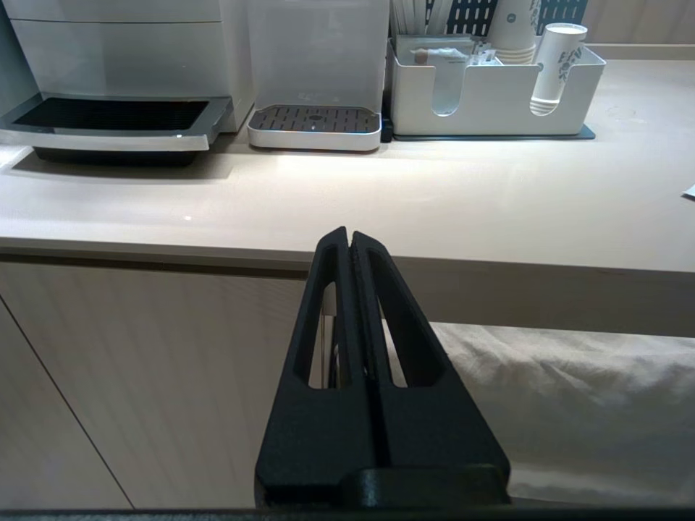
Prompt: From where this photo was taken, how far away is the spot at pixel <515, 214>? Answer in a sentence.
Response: The spot at pixel <515, 214> sits about 22.1 inches away.

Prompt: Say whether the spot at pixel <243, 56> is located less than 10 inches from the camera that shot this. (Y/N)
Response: N

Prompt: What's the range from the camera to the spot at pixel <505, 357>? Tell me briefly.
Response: Maybe 31.9 inches.

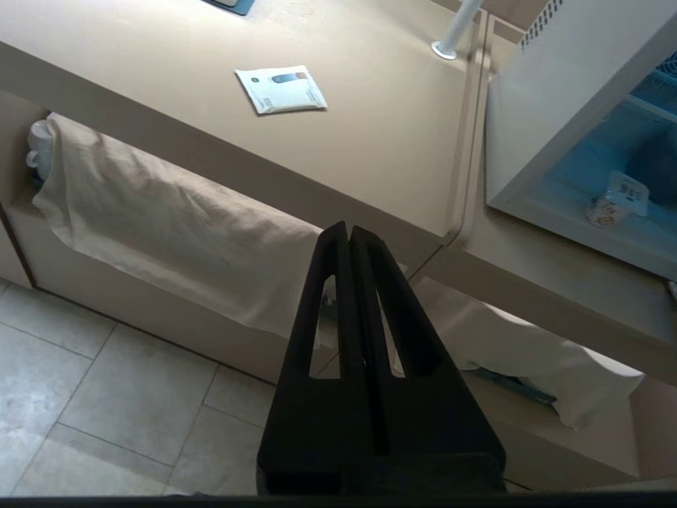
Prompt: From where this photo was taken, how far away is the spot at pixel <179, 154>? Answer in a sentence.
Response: The spot at pixel <179, 154> sits about 26.7 inches away.

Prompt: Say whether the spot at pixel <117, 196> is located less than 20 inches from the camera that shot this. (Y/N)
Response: N

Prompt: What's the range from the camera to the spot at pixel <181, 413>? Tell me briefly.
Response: Maybe 49.5 inches.

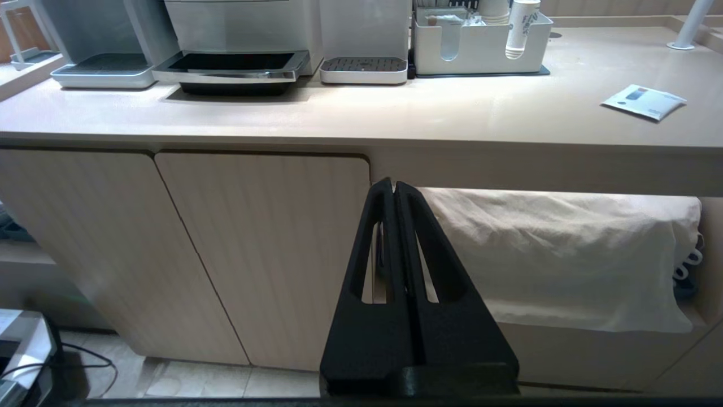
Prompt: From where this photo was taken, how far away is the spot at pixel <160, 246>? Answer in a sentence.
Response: The spot at pixel <160, 246> sits about 33.9 inches away.

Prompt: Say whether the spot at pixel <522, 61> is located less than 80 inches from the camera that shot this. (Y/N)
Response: Y

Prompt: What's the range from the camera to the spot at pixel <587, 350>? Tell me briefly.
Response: Maybe 39.1 inches.

